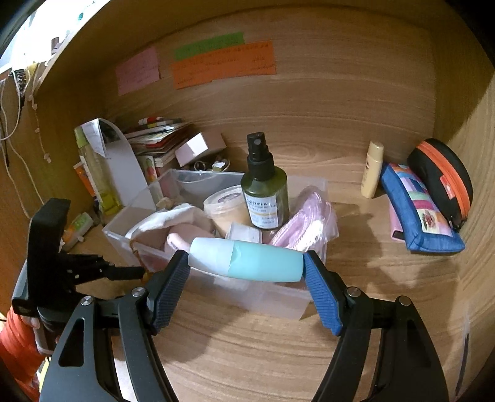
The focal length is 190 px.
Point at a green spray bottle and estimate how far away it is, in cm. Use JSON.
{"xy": [266, 192], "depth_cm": 15.5}
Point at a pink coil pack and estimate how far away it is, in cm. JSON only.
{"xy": [309, 229], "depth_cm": 14.5}
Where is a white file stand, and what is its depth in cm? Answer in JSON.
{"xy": [124, 167], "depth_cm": 32.0}
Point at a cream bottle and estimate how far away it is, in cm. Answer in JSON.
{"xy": [373, 170], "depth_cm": 26.3}
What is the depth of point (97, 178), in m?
0.325
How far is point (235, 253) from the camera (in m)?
0.107
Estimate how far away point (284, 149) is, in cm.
34.8
